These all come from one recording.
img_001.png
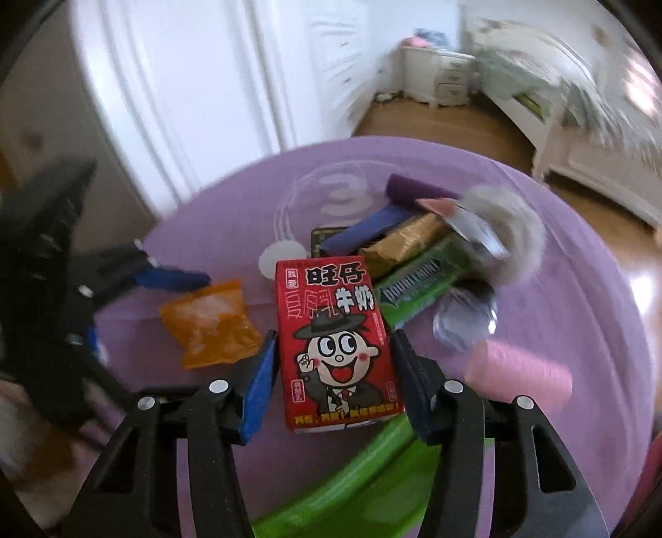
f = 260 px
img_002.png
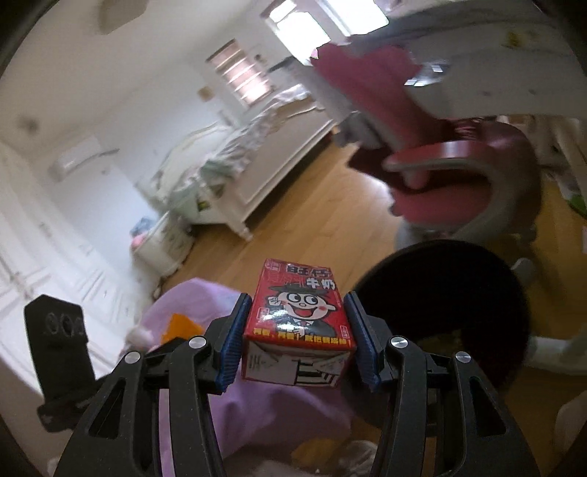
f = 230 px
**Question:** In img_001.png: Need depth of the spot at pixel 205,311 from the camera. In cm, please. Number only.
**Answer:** 15.5

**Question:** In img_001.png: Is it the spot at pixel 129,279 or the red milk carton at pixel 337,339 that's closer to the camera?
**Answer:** red milk carton at pixel 337,339

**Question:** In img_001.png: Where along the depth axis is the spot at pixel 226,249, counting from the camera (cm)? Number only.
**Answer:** 22.3

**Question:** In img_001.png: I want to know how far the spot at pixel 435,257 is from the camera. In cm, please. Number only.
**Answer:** 16.7

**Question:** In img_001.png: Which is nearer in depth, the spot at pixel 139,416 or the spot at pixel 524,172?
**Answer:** spot at pixel 139,416

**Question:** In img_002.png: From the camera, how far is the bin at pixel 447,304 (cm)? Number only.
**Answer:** 36.9

